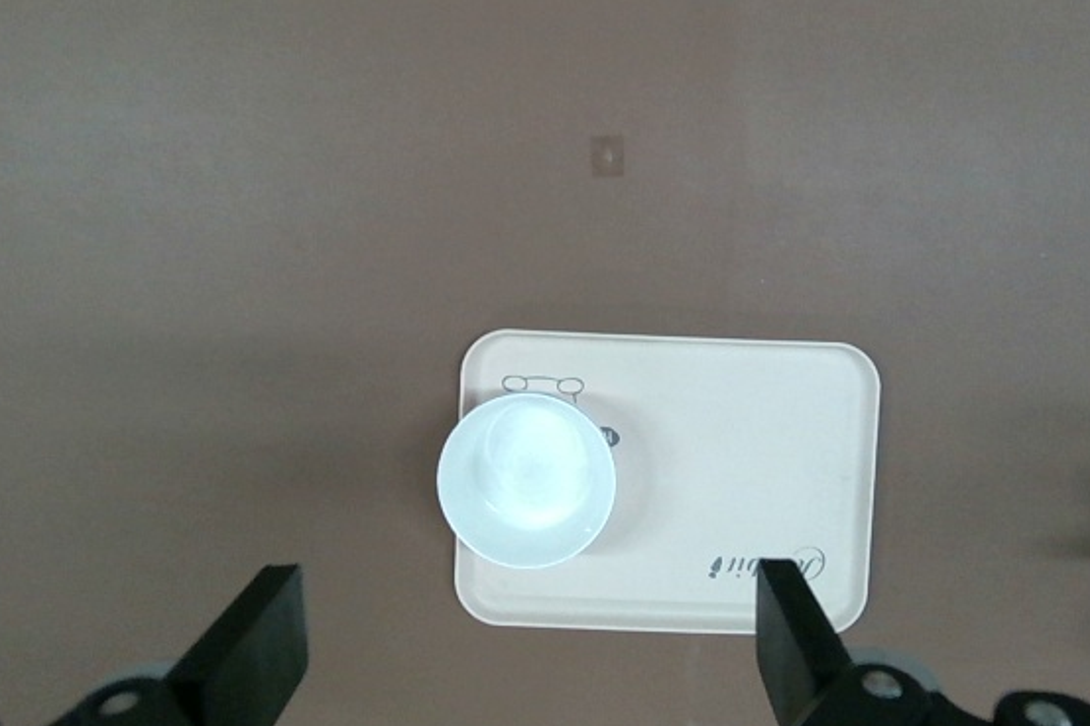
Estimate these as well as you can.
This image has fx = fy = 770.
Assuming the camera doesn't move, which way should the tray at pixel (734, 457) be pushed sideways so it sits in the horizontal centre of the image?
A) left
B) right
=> A
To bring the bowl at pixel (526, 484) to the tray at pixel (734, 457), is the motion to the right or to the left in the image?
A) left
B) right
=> B
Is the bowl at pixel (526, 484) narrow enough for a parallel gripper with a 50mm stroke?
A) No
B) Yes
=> A
